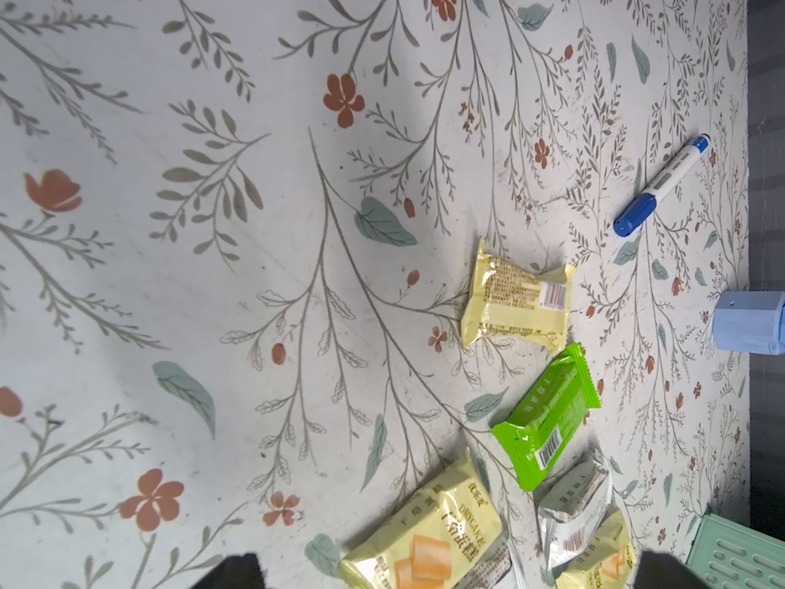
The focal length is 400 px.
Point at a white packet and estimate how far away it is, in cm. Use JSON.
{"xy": [568, 520], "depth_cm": 25.7}
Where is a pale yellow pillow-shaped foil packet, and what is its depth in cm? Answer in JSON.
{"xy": [429, 543], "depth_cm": 19.9}
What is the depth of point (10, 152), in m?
0.115
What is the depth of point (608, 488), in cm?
29.8
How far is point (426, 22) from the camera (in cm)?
19.0
